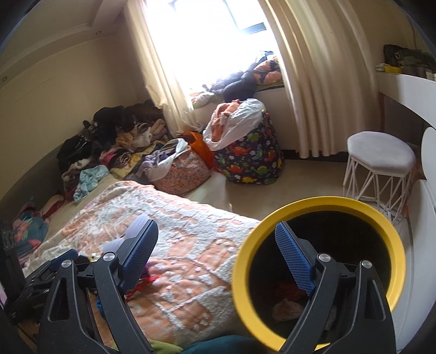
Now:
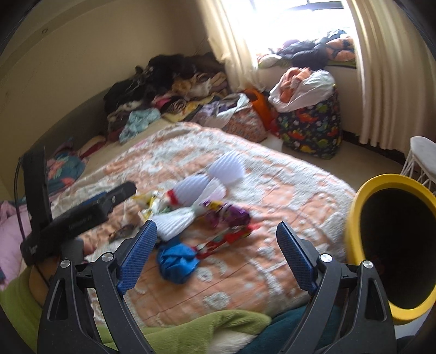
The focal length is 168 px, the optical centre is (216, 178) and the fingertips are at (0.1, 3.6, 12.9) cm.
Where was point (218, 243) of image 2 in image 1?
[132, 291]
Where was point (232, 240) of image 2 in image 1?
[140, 288]
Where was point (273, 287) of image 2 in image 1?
[175, 324]
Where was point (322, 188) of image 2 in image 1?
[220, 234]
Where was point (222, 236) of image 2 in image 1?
[132, 286]
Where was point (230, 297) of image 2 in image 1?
[145, 330]
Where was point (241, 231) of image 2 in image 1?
[143, 282]
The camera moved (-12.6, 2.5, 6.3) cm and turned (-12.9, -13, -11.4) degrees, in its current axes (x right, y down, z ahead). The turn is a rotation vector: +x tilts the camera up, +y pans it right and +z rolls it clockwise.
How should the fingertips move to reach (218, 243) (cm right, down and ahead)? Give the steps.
Same point in image 1: (132, 291)
Lens distortion: too large to triangulate
Estimated depth: about 22.2 cm
Right of the camera: about 0.3 cm
Down from the camera: about 9.0 cm
Offset = (right, down, depth) - fingertips = (0.3, 9.0, 22.2) - (0.1, 3.6, 12.9) = (0.2, 5.4, 9.3) cm
Would closing now pinch that exact spot? no
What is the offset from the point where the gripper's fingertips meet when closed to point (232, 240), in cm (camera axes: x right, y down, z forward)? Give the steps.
Same point in image 1: (140, 288)
Lens distortion: too large to triangulate
Estimated depth: about 22.0 cm
Right of the camera: about 2.1 cm
Down from the camera: about 8.5 cm
Offset = (right, down, depth) - fingertips = (2.1, 8.5, 22.0) - (0.1, 3.6, 12.9) = (2.0, 4.9, 9.1) cm
Would closing now pinch that exact spot? no
